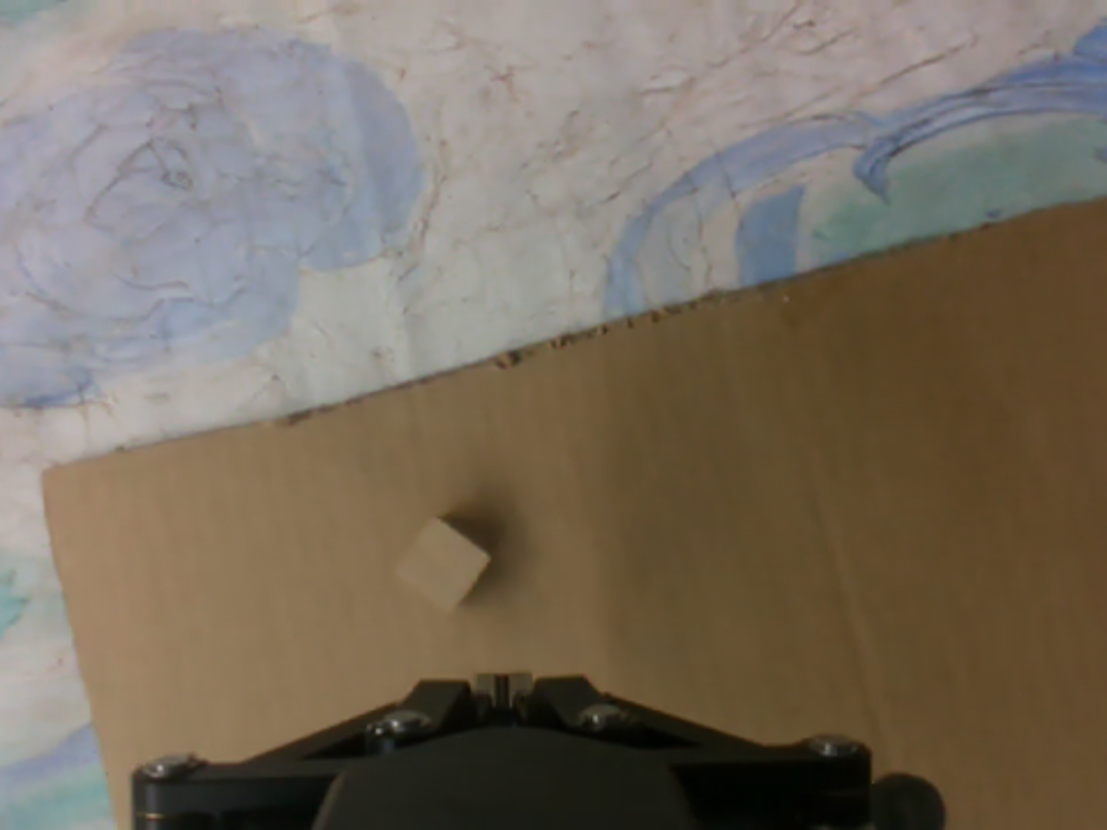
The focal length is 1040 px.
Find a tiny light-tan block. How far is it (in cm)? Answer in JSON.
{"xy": [446, 563], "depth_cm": 29.4}
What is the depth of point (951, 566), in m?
0.305
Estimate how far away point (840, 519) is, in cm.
30.7
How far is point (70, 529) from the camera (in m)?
0.322
